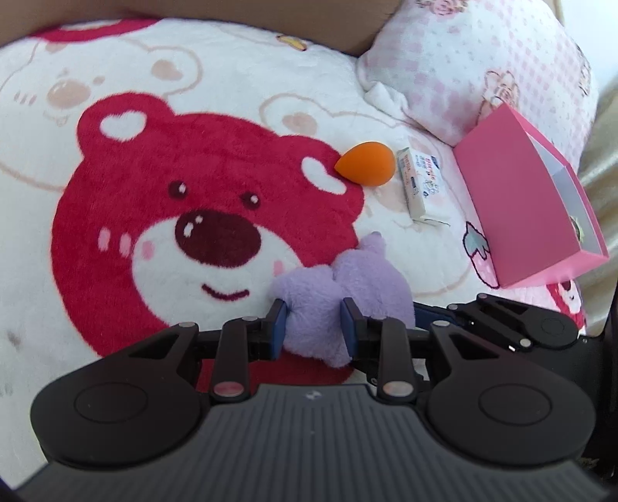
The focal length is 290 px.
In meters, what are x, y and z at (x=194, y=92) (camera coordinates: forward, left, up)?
(0.215, 0.102, 0.127)

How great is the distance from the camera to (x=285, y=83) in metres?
0.265

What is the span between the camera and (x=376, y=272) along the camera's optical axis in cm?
17.7

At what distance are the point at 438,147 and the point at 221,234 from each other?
0.975 feet

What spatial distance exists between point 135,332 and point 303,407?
0.118 m

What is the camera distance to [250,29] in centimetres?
28.3

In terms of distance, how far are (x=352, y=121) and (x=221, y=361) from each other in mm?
269

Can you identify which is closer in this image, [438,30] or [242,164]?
[242,164]

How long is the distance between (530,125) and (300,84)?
1.073 feet

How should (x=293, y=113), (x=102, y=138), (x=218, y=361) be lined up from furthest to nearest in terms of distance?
1. (x=293, y=113)
2. (x=102, y=138)
3. (x=218, y=361)

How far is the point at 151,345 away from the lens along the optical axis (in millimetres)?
78

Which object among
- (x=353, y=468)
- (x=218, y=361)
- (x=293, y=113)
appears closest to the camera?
(x=353, y=468)

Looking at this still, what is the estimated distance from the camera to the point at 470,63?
294 mm

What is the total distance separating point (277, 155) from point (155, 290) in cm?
13.8

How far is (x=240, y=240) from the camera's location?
0.179m

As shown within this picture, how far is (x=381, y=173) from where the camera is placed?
238mm

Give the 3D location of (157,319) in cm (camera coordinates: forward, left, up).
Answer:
(13.6, 8.4, -4.4)

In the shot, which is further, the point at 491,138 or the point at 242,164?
the point at 491,138

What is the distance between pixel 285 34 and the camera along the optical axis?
1.007ft

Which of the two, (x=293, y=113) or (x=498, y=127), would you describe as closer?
(x=293, y=113)

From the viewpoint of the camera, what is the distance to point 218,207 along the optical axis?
18.2cm

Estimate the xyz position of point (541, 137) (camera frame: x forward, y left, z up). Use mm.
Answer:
(322, -357, 156)

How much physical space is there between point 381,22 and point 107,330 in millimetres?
437
